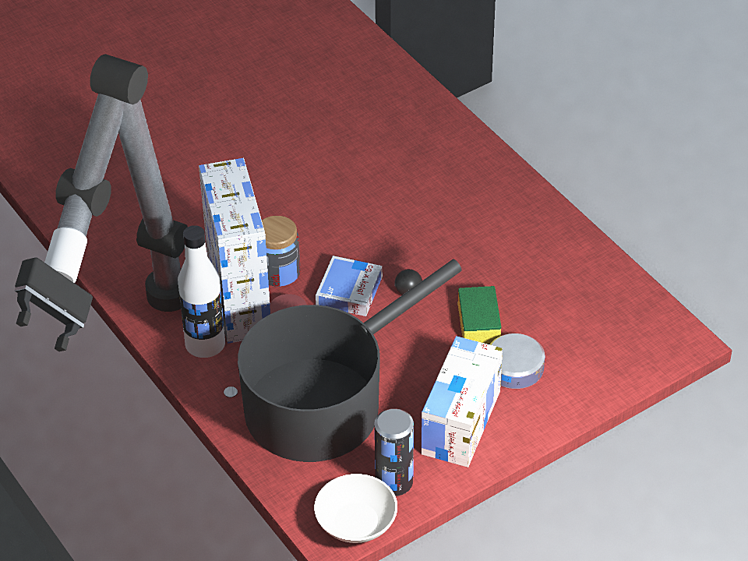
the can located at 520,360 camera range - 290 centimetres
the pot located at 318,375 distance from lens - 293 centimetres
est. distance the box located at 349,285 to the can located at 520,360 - 30 centimetres
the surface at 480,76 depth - 459 centimetres
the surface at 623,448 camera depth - 387 centimetres
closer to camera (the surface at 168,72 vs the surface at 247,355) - The surface at 247,355
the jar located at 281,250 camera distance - 300 centimetres
